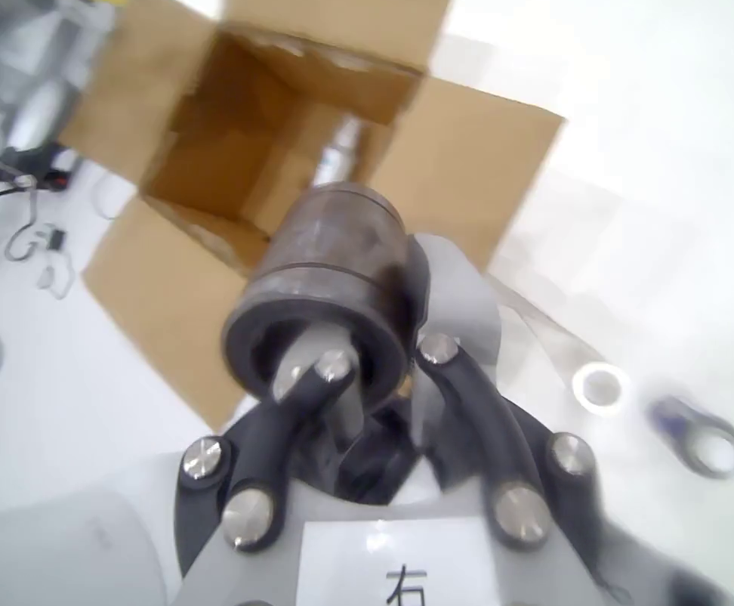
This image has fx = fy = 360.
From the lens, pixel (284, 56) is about 40 cm away.
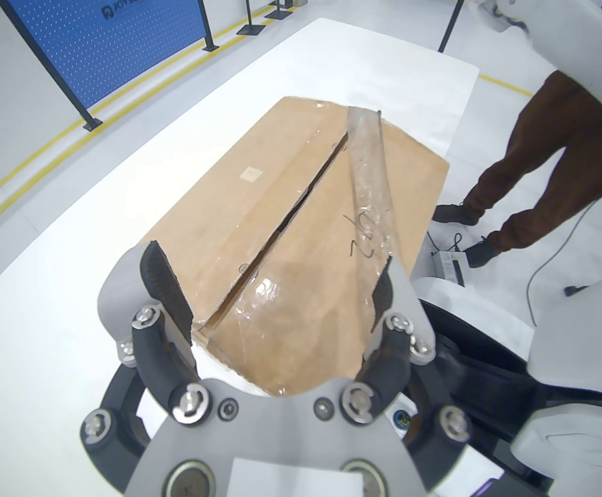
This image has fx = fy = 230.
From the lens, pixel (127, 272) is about 9 cm away.
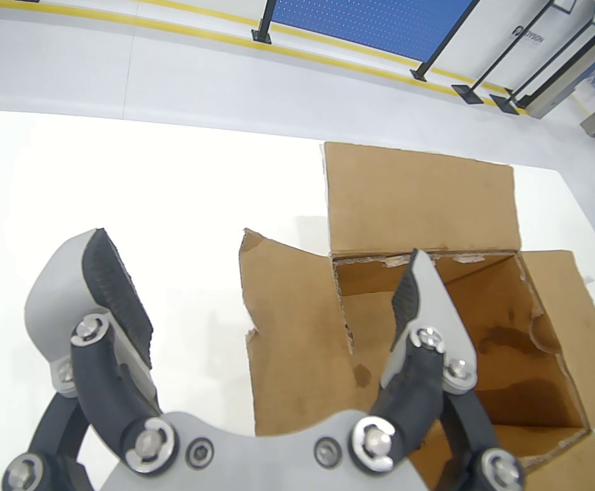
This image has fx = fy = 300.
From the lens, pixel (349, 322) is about 46 cm away.
